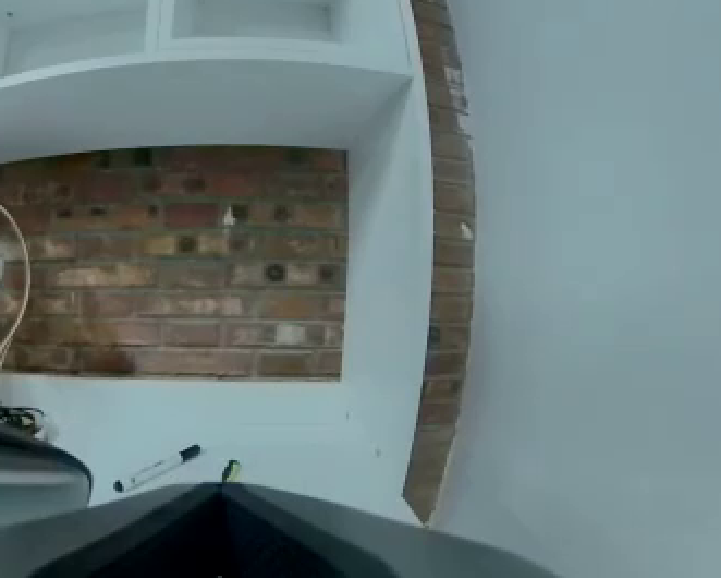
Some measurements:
Operator: Determine the distance from pixel (75, 166) to pixel (323, 441). Measure in m. Just the number.
Robot: 0.713
Operator: What's the distance to pixel (528, 384) from the camera position (m)? Just the number.
Robot: 0.614
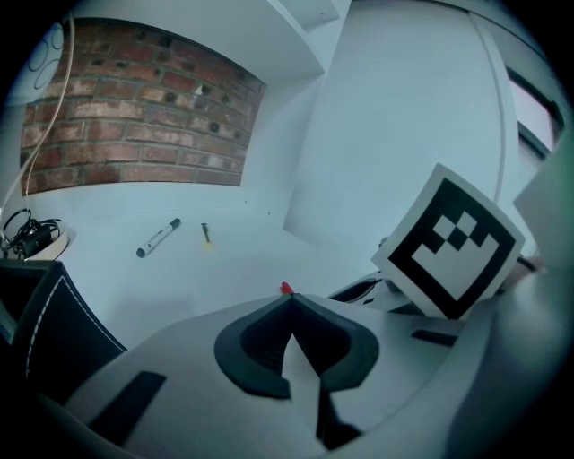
Operator: Determine the distance from pixel (220, 229) to the pen at (287, 287). Measure in m. Just the number.
Robot: 0.228
Operator: What's the distance to pixel (308, 141) from the camera position (m)? Just the number.
Robot: 0.347
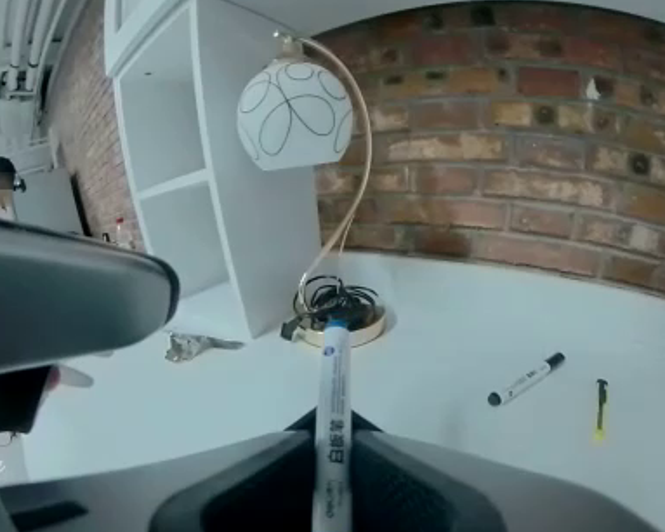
Operator: Determine the distance from pixel (268, 350) to the black marker at (528, 376). Measure in m. Just the number.
Robot: 0.353
Operator: What's the distance to the black marker at (528, 376) from the camera position (m)? Just the number.
Robot: 0.246
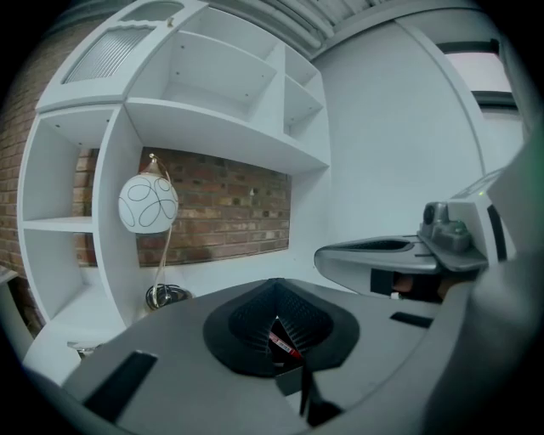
Operator: Determine the distance from pixel (370, 135) to pixel (340, 182). Measure in m. Just the number.
Robot: 0.270
Operator: What's the distance to pixel (292, 274) from the camera position (m)? Just the number.
Robot: 0.581
